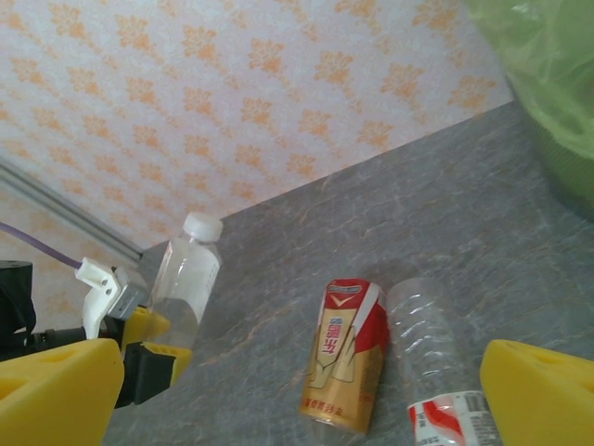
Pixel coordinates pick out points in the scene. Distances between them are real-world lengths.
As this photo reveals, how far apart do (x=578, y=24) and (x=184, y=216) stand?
29.98 inches

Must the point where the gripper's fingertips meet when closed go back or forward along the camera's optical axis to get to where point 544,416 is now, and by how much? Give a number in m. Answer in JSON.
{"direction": "back", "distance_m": 0.022}

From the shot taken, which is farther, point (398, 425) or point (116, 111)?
point (116, 111)

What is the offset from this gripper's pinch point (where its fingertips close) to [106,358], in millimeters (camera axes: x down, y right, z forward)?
(-2, -47, -7)

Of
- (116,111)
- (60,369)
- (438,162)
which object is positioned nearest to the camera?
(60,369)

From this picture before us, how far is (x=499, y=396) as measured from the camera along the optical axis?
0.087m

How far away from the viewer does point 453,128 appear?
52.0cm

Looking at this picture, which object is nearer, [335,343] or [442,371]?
[442,371]

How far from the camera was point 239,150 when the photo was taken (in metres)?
0.637

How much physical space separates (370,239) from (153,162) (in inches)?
17.87

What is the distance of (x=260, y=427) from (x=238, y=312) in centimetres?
18.1

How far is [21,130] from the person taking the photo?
2.263 feet

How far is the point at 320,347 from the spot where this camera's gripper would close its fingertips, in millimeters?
275

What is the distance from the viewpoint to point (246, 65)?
0.512 metres

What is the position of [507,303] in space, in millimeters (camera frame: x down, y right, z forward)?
(78, 193, 337)

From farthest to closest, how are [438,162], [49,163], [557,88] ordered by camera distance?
[49,163], [438,162], [557,88]

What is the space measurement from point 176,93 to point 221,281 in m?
0.319

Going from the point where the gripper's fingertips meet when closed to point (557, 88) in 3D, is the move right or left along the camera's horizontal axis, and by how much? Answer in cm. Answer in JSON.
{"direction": "right", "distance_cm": 15.0}

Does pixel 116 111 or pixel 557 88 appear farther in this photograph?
pixel 116 111

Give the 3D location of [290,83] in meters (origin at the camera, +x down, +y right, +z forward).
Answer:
(-0.197, -0.015, 0.522)

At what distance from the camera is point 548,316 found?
311mm

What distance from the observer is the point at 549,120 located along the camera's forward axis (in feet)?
0.792

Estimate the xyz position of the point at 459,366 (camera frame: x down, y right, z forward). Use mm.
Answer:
(116, 126, 285)

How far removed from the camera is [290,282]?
1.735 ft

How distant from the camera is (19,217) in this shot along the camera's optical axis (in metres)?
0.779

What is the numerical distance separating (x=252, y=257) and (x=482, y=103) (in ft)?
1.381

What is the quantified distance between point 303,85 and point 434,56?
0.590ft
